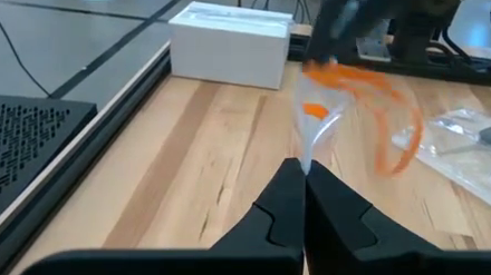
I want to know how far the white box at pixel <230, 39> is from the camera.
Its depth is about 47.9 centimeters.

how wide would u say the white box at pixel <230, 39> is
About 15.6 centimeters across.

